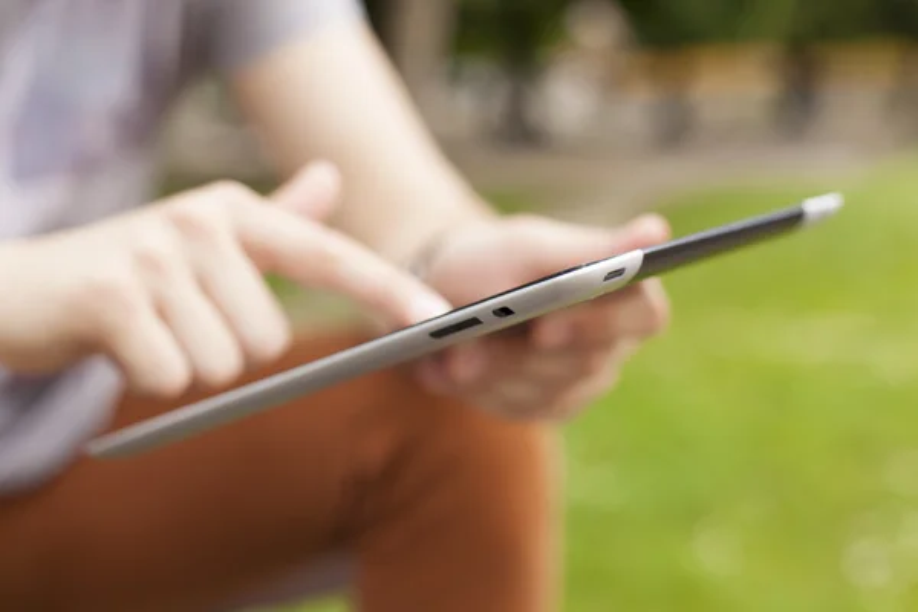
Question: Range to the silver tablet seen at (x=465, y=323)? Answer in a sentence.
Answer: The silver tablet seen at (x=465, y=323) has a depth from the camera of 61.0 centimetres.

